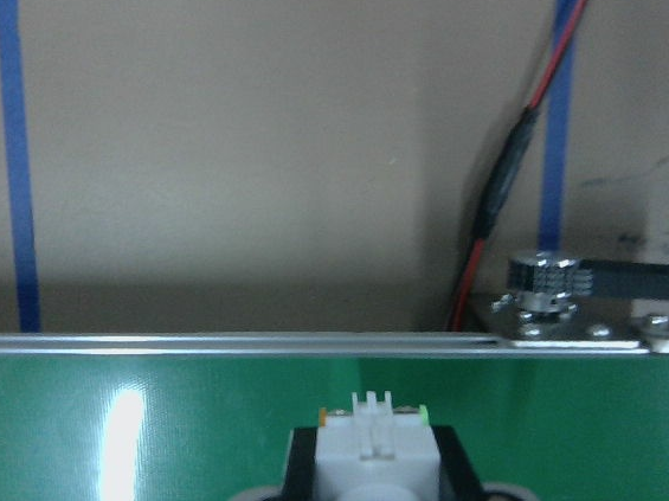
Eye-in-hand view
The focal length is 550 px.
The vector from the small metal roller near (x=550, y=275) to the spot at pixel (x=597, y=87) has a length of 10.0 cm.
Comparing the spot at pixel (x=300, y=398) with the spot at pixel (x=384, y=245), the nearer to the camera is the spot at pixel (x=300, y=398).
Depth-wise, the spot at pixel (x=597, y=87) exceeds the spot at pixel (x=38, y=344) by 4.8 cm.
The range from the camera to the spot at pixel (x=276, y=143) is 26.6 cm.
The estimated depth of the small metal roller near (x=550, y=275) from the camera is 23.3 cm.
